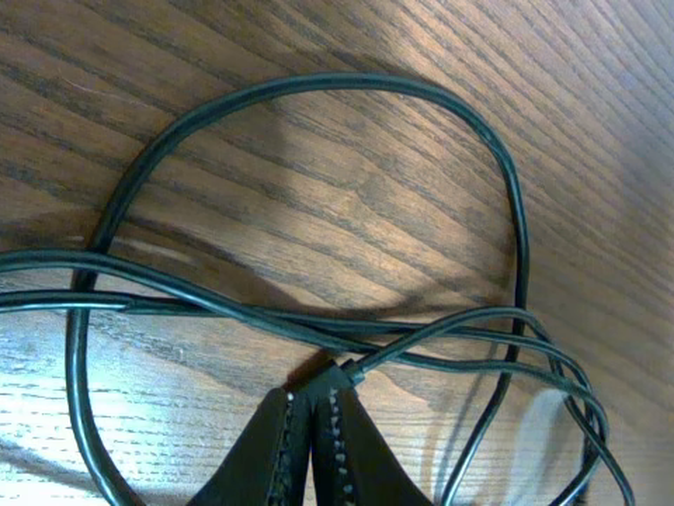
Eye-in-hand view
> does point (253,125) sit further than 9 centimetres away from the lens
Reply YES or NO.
YES
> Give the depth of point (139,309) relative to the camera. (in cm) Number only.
11.2
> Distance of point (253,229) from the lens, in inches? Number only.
5.0
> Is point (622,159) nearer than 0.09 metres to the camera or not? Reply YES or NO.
NO
